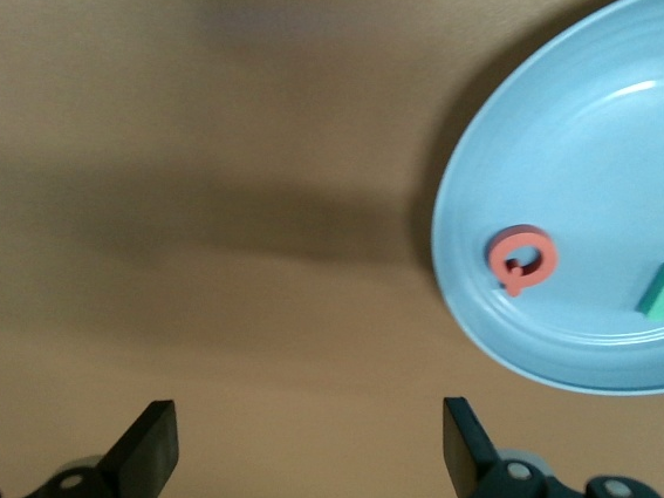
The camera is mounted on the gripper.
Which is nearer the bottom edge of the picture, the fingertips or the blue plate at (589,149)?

The fingertips.

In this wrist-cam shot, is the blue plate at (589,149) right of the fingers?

Yes.

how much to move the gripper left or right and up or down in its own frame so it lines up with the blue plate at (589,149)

12 cm to the right, then 10 cm up.

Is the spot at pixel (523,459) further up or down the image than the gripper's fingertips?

Down.

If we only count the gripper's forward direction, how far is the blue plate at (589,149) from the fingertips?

5 cm.

